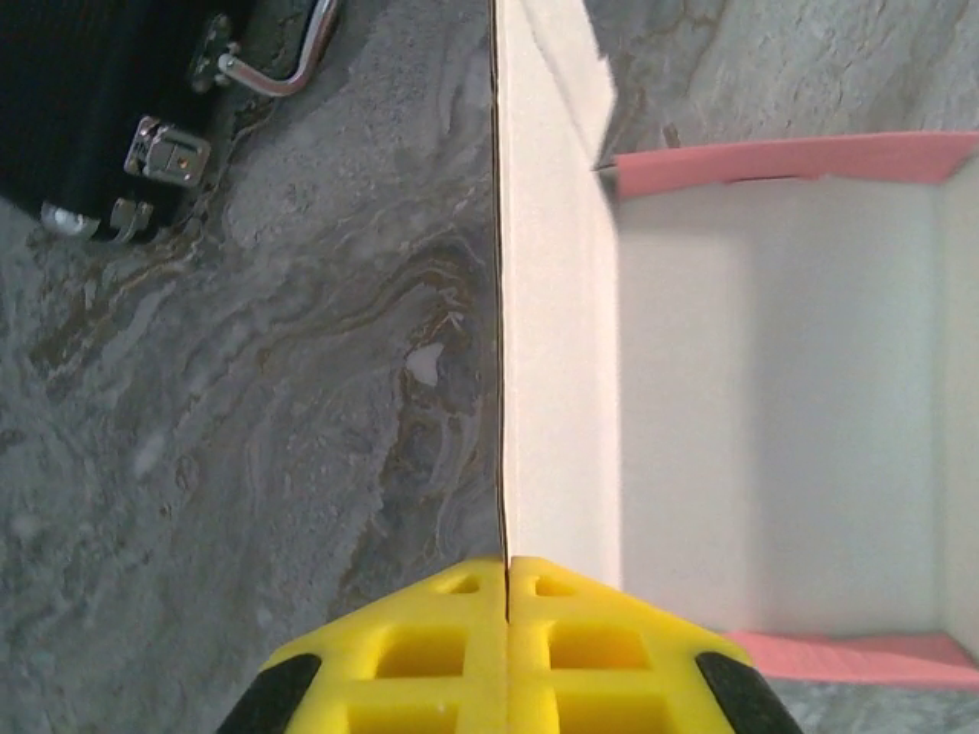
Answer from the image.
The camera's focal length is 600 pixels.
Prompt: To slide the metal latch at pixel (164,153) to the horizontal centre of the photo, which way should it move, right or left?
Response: right

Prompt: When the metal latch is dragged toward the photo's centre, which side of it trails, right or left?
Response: left

